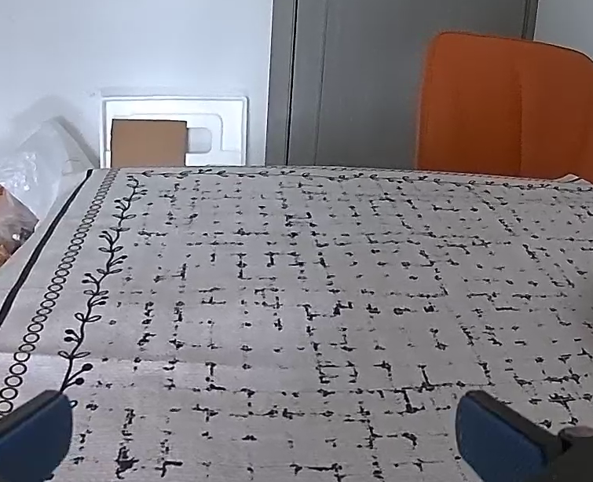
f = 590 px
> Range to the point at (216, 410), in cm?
It's roughly 31.2 cm from the lens.
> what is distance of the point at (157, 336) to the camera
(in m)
It's about 0.363 m away.
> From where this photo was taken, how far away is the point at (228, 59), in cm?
Looks like 175.8 cm.
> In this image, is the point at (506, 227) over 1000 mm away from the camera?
no
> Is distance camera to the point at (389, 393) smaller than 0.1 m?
no
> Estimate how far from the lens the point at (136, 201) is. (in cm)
55.8 cm.
